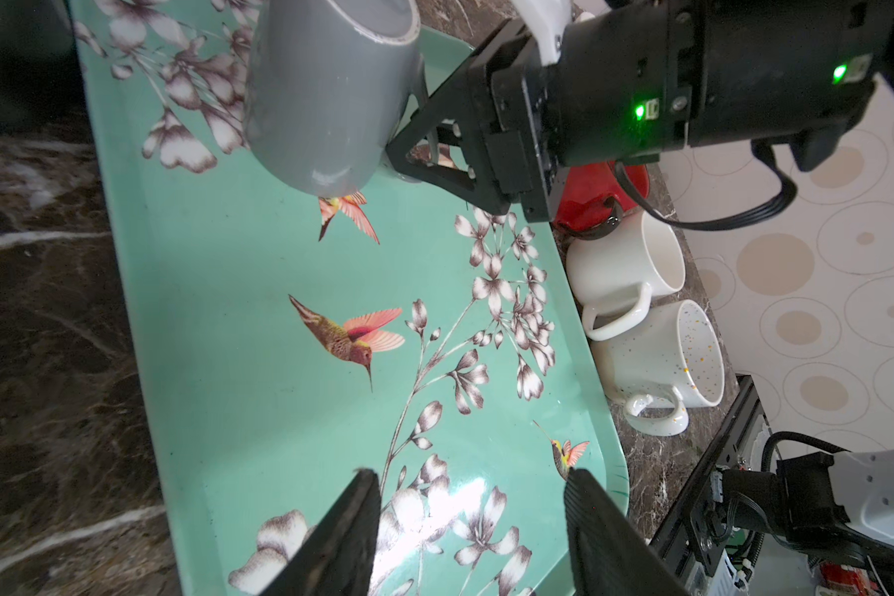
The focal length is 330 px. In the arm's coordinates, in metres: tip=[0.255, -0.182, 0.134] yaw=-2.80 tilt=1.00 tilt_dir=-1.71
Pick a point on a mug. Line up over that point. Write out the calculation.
Mug: at (326, 93)
Spot straight below the gripper: (346, 463)
Offset right in the picture ≈ -0.052 m
Offset up in the picture ≈ 0.153 m
Picture right, in the arm's axes = (cos(yaw), sin(yaw)) = (cos(-2.80), sin(-2.80)) = (-0.942, -0.335)
Picture up, in the arm's axes = (-sin(yaw), cos(yaw)) = (0.335, -0.942)
Move = offset right * picture right + offset up * picture up = -0.052 * (-0.942, -0.335) + 0.153 * (0.335, -0.942) = (0.100, -0.127) m
Target = tip + move = (0.255, -0.182) + (0.100, -0.127) = (0.355, -0.309) m
Length of the move = sqrt(0.100^2 + (-0.127)^2) = 0.162 m
Already lined up (within 0.02 m)? 0.162 >= 0.02, so no
